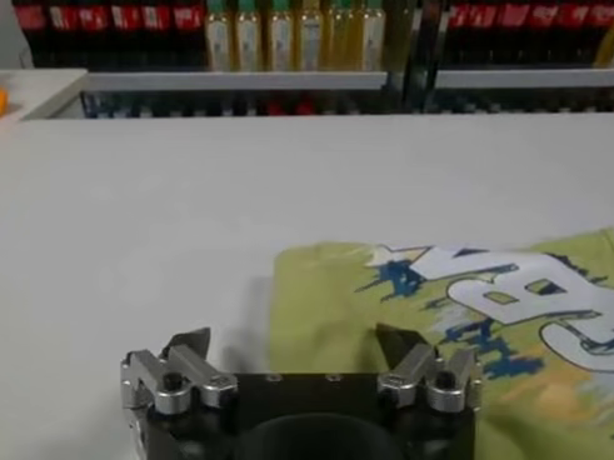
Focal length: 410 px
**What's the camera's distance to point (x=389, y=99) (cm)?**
102.7 centimetres

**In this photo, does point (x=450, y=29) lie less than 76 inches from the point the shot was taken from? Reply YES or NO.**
YES

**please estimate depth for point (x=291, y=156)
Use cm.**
45.1 centimetres

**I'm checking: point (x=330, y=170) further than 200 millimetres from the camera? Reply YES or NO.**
YES

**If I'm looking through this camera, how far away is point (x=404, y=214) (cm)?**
36.9 centimetres

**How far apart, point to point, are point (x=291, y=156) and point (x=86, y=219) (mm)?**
218 millimetres

